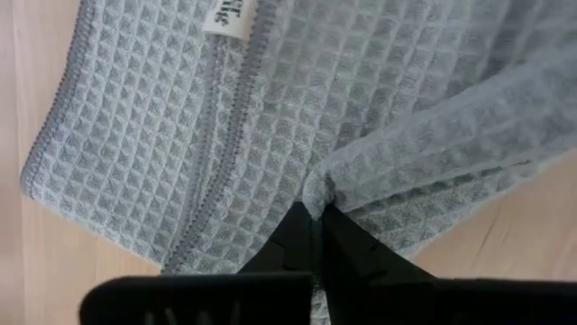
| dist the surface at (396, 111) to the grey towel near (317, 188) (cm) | 3.7 |
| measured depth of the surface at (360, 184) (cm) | 10.1 |
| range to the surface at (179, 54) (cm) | 10.9 |
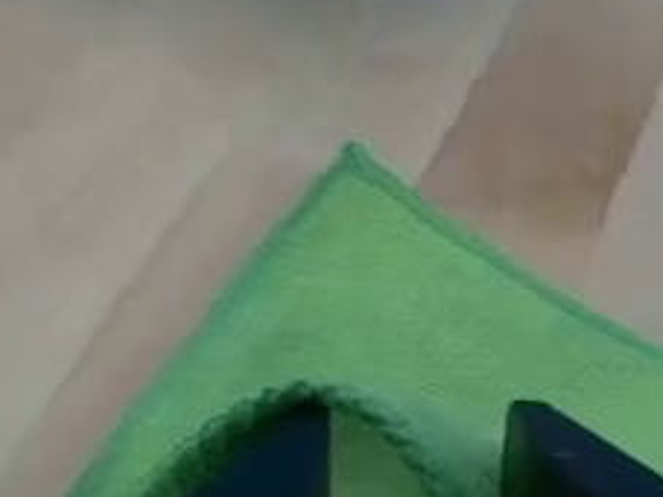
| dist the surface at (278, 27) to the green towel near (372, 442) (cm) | 12.0 |
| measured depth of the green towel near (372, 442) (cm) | 21.1 |
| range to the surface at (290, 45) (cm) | 26.2 |
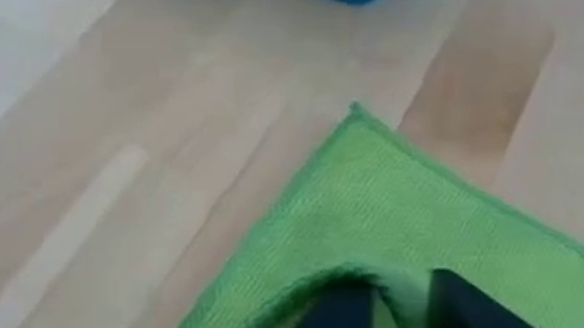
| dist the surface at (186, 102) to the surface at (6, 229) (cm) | 8.4 |
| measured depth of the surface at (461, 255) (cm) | 21.3 |
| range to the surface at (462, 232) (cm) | 21.8 |
